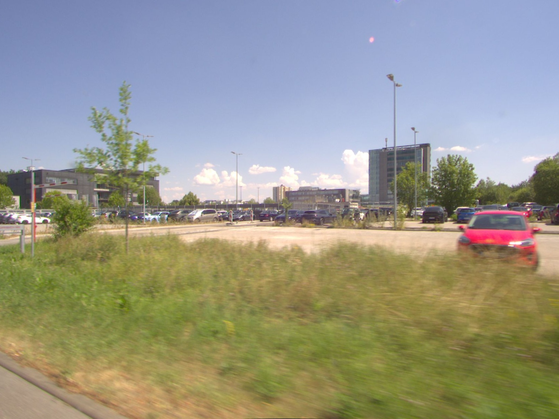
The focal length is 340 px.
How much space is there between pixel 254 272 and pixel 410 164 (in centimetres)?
5448

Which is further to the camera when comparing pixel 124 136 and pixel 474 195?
pixel 474 195

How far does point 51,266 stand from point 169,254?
9.16ft

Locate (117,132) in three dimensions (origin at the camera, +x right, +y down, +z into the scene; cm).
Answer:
(-416, -188, 888)

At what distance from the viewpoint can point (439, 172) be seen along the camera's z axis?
168 ft

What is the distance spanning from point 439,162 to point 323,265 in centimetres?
5156

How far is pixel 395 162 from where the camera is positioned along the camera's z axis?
24.3m

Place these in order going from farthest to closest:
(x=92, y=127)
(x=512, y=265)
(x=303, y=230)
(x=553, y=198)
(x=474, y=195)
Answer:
(x=474, y=195) → (x=553, y=198) → (x=303, y=230) → (x=92, y=127) → (x=512, y=265)

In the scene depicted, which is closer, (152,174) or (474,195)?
(152,174)

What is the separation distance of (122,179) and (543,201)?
54.1m

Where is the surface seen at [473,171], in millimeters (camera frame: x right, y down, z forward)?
(28824, -5336, 50608)

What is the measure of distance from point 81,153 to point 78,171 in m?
1.32

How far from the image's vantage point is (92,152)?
28.1ft

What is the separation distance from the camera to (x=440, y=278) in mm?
5921

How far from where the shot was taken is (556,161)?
45.4 metres

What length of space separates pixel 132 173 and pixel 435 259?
7.68 m

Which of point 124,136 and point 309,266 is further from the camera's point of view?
point 124,136

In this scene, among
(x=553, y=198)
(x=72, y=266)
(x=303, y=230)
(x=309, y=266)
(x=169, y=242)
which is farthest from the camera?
(x=553, y=198)

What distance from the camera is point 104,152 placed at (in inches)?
375

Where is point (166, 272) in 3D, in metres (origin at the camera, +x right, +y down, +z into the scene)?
(-2.48, 1.32, 7.52)

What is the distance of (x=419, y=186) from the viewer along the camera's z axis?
182 ft

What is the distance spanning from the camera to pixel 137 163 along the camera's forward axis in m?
9.12

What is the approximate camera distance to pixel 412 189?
55894 mm
